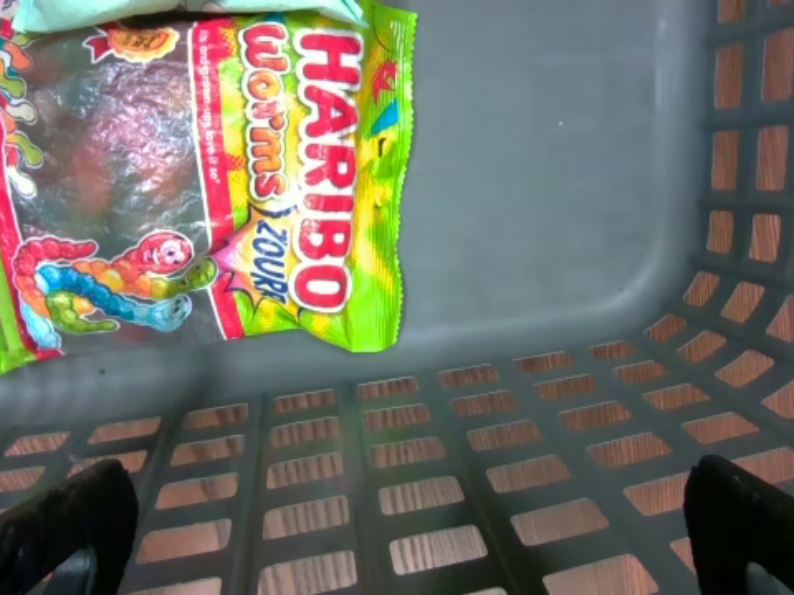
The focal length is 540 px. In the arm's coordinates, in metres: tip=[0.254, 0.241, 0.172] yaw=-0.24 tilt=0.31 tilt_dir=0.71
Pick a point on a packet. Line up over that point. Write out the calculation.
Packet: pixel (167, 162)
Going straight down, the gripper lands at: (352, 313)
Error right in the picture ≈ -0.065 m
Error up in the picture ≈ 0.060 m
Picture right, in the arm's axes = (cos(yaw), sin(yaw)) = (cos(-0.24), sin(-0.24)) = (0.971, -0.238)
Picture up, in the arm's axes = (-sin(yaw), cos(yaw)) = (0.238, 0.971)
Move = error right · picture right + error up · picture up = -0.065 · (0.971, -0.238) + 0.060 · (0.238, 0.971) = (-0.049, 0.074) m
New position = tip + move = (0.254, 0.241) + (-0.049, 0.074) = (0.205, 0.315) m
Length of the move = √((-0.049)² + 0.074²) = 0.089 m
Lined up before the move (within 0.02 m)? 0.089 ≥ 0.02, so no
